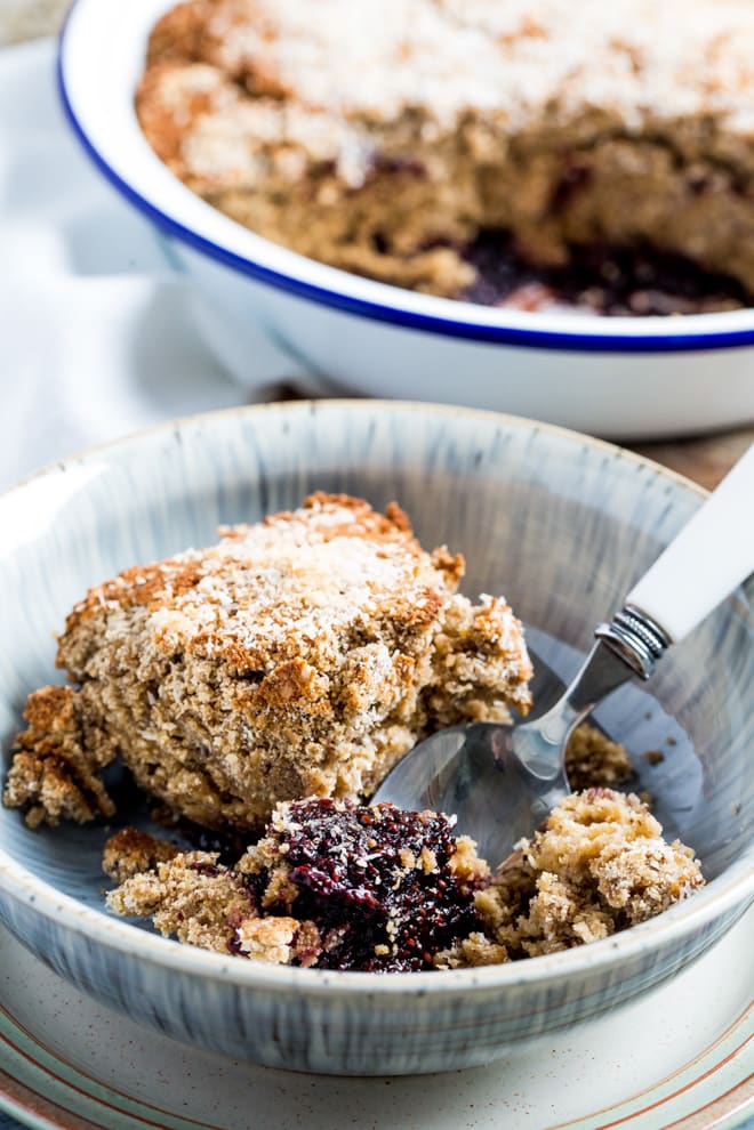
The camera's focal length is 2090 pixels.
[request] How far away from the viewer does the metal ferrule on handle seen at (635, 639) sit? A rough figure will do. Write numbers in words.
[reply] Seventeen inches
[request] What's the depth of the dark purple fruit filling seen at (375, 885) in this frame? A rough figure will do. Write numbers in words.
[reply] Fifteen inches
[request] Give an estimate of the distance between the metal ferrule on handle seen at (635, 639) and the dark purple fruit filling seen at (375, 885). A rough figure will do. Write numbers in words.
[reply] Three inches
[request] depth from camera for the spot at pixel (304, 681)
A rough figure will do. Write numbers in words.
[reply] Sixteen inches
[request] Can you tell how far the spot at pixel (30, 833) is from the camera? A rough figure will do. Write numbers in words.
[reply] Sixteen inches
[request] how far away is the spot at pixel (30, 833) from the spot at pixel (504, 873)
A rough figure will do. Write numbers in words.
[reply] Four inches
[request] depth of the spot at pixel (345, 877)
A rough figure will do. Write numbers in words.
[reply] Fifteen inches
[request] How much distance separates the camera from the spot at pixel (504, 873)? A rough figure will do. Write numbers in words.
[reply] Sixteen inches
